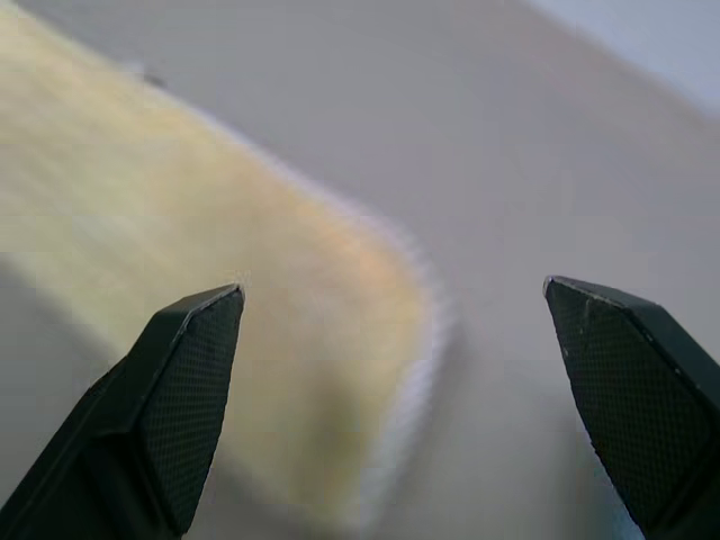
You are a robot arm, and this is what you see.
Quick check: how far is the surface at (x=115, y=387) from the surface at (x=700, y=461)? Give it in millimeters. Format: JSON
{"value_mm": 82}

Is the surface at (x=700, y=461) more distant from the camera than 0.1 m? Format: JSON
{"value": false}

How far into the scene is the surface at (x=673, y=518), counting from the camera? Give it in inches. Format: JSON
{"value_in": 2.5}

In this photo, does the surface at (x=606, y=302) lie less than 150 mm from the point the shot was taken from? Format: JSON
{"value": true}

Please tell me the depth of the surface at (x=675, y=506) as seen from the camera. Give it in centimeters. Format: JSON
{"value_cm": 6.2}

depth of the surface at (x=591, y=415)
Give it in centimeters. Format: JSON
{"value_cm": 8.3}

